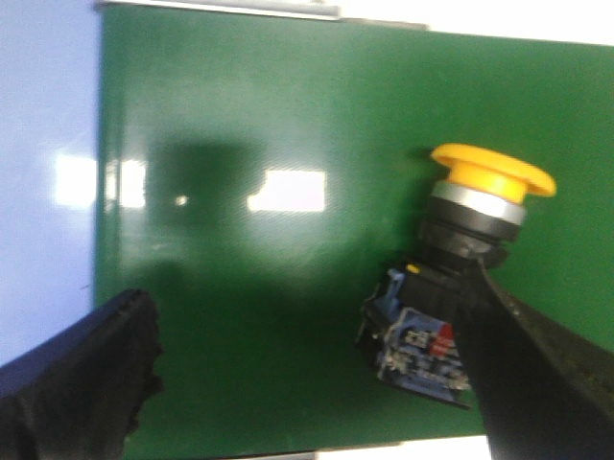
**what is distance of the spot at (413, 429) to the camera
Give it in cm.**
17.6

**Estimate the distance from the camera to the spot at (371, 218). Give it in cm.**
16.9

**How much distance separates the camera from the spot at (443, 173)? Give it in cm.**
17.3

